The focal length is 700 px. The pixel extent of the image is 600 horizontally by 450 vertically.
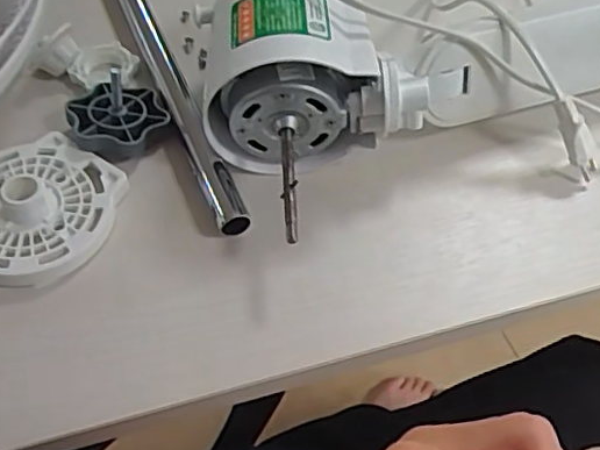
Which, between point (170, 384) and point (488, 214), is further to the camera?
point (488, 214)

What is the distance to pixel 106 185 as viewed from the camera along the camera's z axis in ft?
1.62

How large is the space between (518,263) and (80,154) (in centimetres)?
31.8

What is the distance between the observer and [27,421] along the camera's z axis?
398mm

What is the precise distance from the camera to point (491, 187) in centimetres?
53.0

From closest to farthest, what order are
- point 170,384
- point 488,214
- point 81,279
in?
point 170,384 → point 81,279 → point 488,214

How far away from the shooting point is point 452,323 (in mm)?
460

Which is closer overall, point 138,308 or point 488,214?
point 138,308

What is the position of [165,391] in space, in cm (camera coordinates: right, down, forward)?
(-8.1, 10.1, 42.0)

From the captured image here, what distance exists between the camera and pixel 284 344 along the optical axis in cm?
44.5

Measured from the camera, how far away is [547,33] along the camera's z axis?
52.5 centimetres

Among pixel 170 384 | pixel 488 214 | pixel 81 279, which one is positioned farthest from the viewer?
pixel 488 214

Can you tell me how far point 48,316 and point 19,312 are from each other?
0.02m

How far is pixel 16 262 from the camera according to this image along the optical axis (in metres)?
0.45

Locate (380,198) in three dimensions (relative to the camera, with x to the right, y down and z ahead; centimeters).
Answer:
(5.9, -2.0, 52.1)

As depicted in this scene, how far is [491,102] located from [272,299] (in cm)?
22.3

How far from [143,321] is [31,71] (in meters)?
0.24

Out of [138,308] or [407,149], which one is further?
[407,149]

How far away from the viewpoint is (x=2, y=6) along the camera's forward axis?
55.4 centimetres

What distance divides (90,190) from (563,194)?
34.4 centimetres

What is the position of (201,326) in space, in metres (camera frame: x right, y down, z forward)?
(-0.064, 0.066, 0.451)

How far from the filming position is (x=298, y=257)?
488 millimetres

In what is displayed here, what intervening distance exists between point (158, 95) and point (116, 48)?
0.06 m
